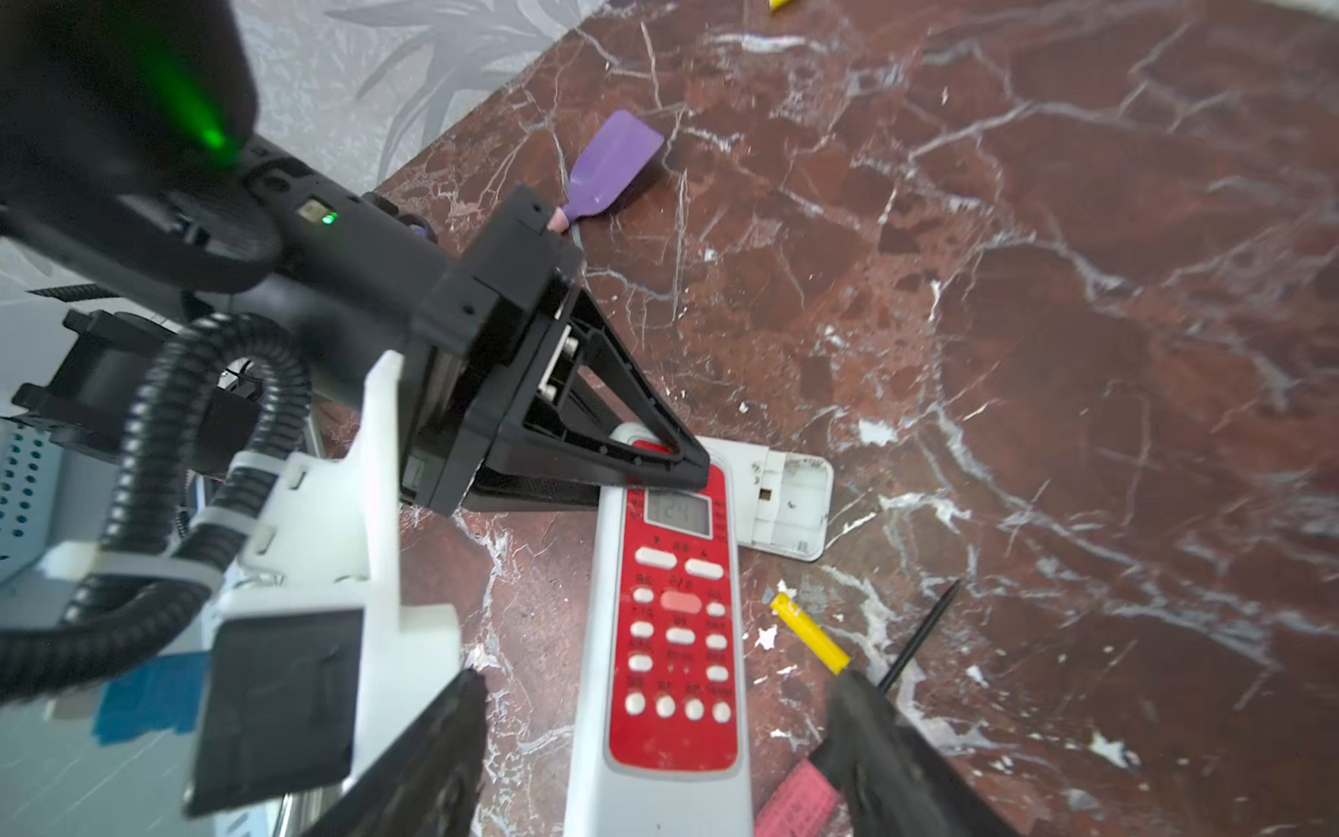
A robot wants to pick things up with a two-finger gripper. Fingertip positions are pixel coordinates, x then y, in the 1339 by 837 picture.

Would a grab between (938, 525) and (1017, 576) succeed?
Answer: No

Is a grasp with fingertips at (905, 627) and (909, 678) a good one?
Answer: No

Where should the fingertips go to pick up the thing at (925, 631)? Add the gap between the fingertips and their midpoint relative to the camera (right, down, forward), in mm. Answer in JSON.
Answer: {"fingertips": [[886, 635], [929, 669]], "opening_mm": 21, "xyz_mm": [124, 104, 228]}

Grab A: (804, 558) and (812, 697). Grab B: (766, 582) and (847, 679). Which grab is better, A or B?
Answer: B

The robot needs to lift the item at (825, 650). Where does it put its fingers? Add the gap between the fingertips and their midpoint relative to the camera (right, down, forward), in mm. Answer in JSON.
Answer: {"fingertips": [[759, 576], [856, 686]], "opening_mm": 65, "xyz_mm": [79, 100, 245]}

